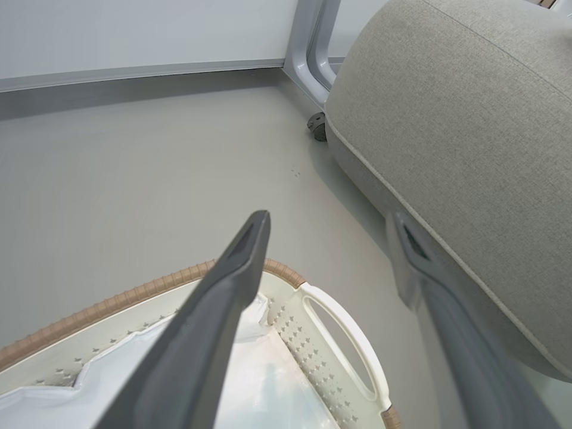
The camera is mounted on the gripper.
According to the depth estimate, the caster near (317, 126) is 62.7 cm from the camera.
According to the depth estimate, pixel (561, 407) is 37.7 cm from the camera.
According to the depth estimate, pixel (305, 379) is 29.1 cm from the camera.
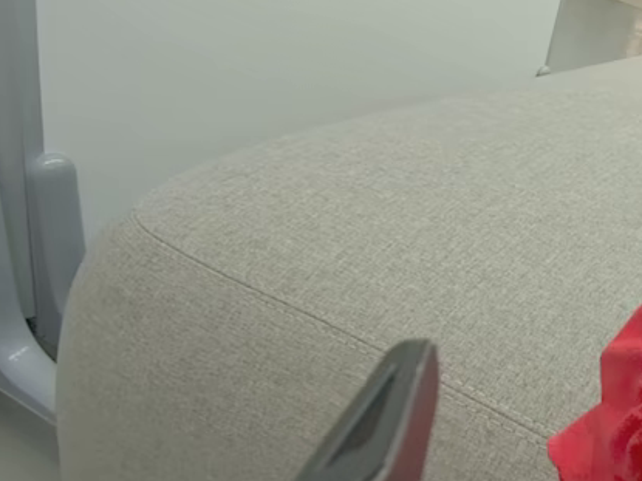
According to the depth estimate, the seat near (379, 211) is 48.1 cm from the camera.
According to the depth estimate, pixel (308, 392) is 40.5 cm from the camera.
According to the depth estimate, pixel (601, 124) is 65.7 cm from the camera.
